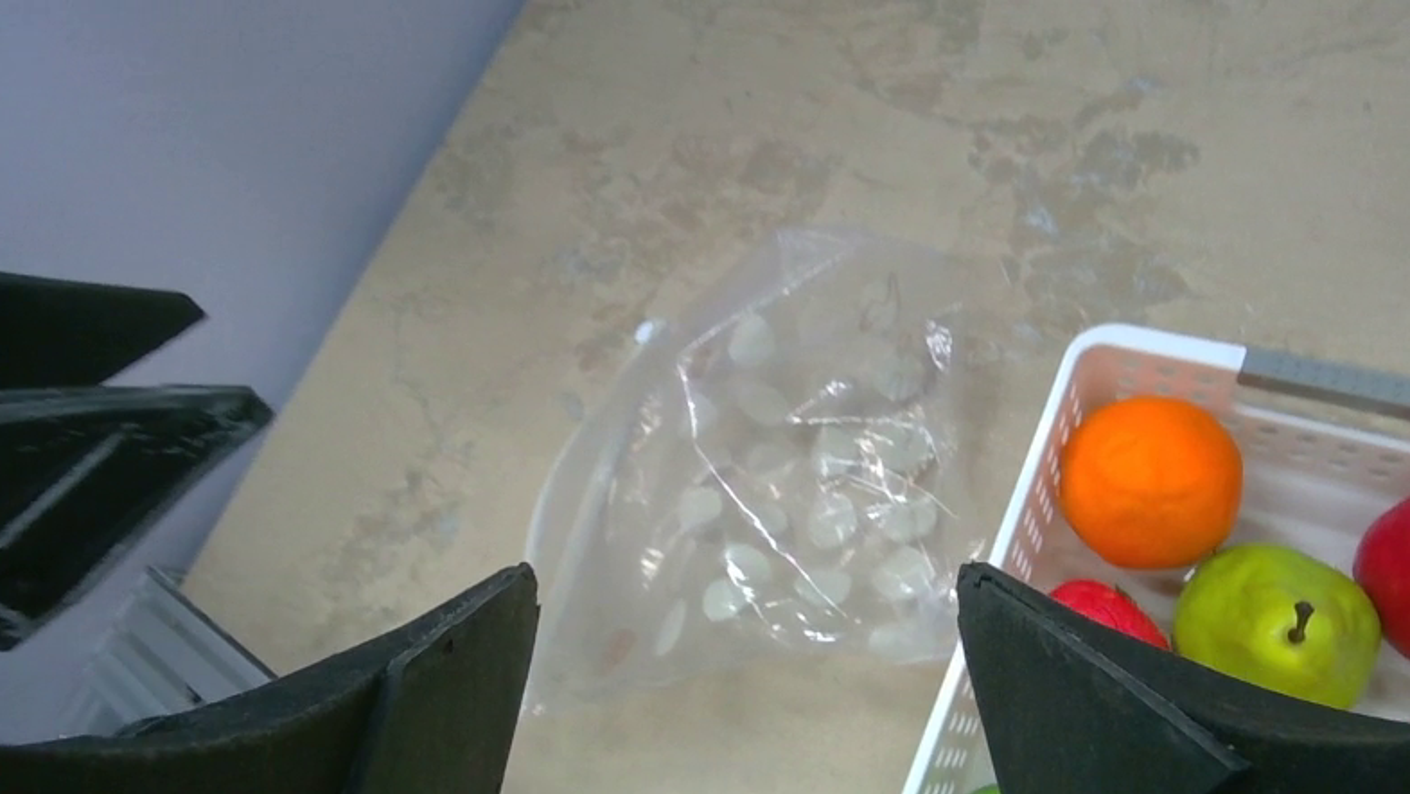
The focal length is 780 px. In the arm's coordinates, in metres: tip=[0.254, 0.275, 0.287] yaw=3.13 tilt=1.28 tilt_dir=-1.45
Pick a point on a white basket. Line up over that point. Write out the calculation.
White basket: at (1331, 471)
Spot straight below the gripper: (936, 695)
Error right in the picture ≈ 0.171 m
Error up in the picture ≈ 0.093 m
Picture right, in the arm's axes = (cos(yaw), sin(yaw)) = (cos(3.13), sin(3.13)) = (-1.000, 0.012)
Picture up, in the arm's axes = (-sin(yaw), cos(yaw)) = (-0.012, -1.000)
Move = error right × picture right + error up × picture up = 0.171 × (-1.000, 0.012) + 0.093 × (-0.012, -1.000) = (-0.172, -0.091) m
New position = tip + move = (0.254, 0.275) + (-0.172, -0.091) = (0.082, 0.184) m
Length of the move = √((-0.172)² + (-0.091)²) = 0.195 m
Lined up before the move (within 0.02 m)? 0.195 ≥ 0.02, so no
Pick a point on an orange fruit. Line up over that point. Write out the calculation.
Orange fruit: at (1152, 462)
Spot straight below the gripper: (936, 695)
Error right in the picture ≈ 0.094 m
Error up in the picture ≈ 0.086 m
Picture right, in the arm's axes = (cos(yaw), sin(yaw)) = (cos(3.13), sin(3.13)) = (-1.000, 0.012)
Picture up, in the arm's axes = (-sin(yaw), cos(yaw)) = (-0.012, -1.000)
Move = error right × picture right + error up × picture up = 0.094 × (-1.000, 0.012) + 0.086 × (-0.012, -1.000) = (-0.095, -0.085) m
New position = tip + move = (0.254, 0.275) + (-0.095, -0.085) = (0.159, 0.190) m
Length of the move = √((-0.095)² + (-0.085)²) = 0.127 m
Lined up before the move (within 0.02 m)? 0.127 ≥ 0.02, so no
